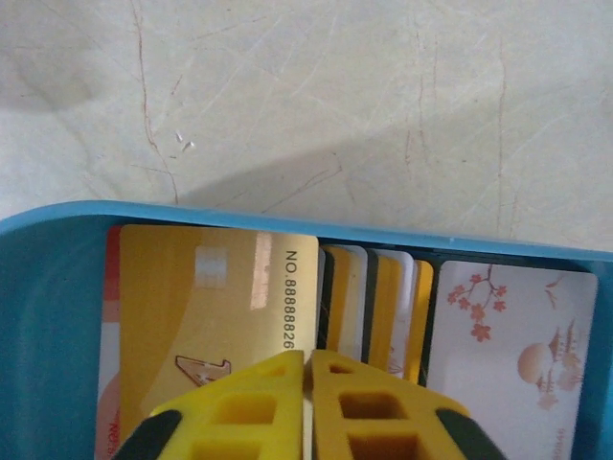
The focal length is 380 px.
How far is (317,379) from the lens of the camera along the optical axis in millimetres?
75

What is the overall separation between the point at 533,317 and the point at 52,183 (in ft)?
0.477

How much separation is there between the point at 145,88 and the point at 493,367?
0.429ft

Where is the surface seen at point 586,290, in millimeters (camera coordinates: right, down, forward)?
(85, 18, 111)

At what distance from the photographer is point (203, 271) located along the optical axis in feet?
0.322

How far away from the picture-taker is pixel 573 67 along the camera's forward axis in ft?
0.448

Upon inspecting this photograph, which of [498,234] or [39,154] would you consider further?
[498,234]

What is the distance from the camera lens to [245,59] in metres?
0.115

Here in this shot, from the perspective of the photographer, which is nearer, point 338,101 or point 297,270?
point 297,270

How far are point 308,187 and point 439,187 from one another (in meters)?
0.046

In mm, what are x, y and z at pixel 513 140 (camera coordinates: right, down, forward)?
(76, -33, 134)

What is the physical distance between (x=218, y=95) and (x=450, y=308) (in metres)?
0.092

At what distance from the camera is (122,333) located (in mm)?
102

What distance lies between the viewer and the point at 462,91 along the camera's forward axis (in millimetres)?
129

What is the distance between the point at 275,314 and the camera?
0.317 feet

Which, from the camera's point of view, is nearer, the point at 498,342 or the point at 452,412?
the point at 452,412

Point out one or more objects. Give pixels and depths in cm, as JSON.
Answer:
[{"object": "gold credit card", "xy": [211, 307], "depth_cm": 9.8}, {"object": "blue tray", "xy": [57, 287], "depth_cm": 9.9}]

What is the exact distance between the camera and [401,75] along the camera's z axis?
0.124 m
